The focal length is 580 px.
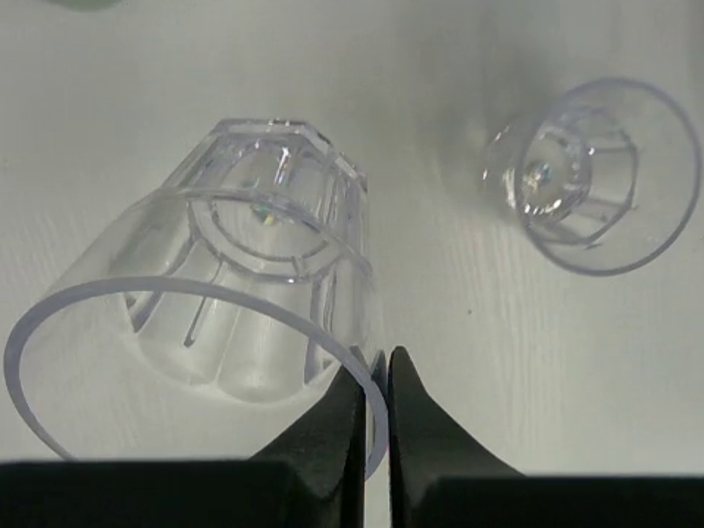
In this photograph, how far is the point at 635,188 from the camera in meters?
0.331

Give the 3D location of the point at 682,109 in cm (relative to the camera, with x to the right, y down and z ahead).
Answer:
(19.1, -8.9, 32.4)

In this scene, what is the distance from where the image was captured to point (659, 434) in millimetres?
363

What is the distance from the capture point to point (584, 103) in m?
0.321

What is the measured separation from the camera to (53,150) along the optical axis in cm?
31.4

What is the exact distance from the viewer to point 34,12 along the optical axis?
30.1 cm

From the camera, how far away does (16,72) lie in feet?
1.005

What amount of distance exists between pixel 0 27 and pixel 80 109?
5.3 centimetres

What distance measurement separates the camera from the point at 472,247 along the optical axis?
1.096 feet

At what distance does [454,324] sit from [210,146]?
0.171 metres

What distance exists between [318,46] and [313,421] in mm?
257

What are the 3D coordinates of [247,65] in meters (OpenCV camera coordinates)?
(-0.055, -0.104, 0.310)

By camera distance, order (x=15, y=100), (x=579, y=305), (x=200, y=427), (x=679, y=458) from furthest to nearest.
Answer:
(x=679, y=458) → (x=579, y=305) → (x=15, y=100) → (x=200, y=427)

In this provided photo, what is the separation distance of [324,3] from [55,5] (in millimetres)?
135

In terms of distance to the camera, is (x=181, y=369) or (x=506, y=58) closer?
(x=181, y=369)

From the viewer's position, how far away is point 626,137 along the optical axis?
1.068 ft

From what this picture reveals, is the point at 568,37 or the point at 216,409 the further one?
the point at 568,37
